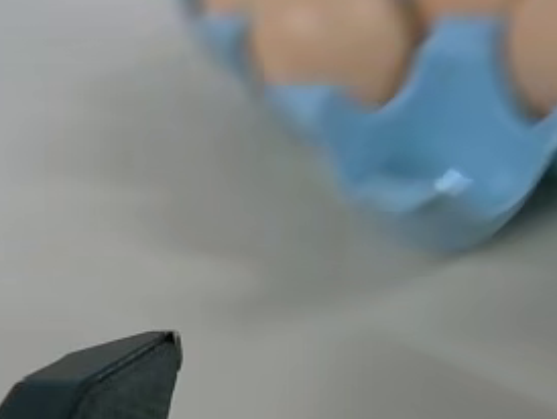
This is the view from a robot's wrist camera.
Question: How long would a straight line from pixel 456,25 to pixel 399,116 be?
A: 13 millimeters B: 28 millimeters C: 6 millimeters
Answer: B

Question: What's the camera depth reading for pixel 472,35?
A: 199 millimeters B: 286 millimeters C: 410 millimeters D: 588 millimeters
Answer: A

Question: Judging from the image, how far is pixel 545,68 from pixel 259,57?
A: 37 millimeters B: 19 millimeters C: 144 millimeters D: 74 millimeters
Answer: D

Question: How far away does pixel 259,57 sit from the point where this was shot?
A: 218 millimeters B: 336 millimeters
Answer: A

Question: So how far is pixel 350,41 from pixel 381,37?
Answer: 8 millimeters

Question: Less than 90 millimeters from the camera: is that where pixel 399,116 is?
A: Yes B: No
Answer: B

